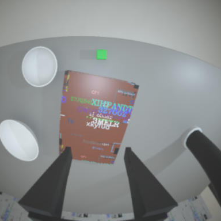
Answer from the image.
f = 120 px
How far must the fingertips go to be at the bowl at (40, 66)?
Something like 25.6 centimetres.
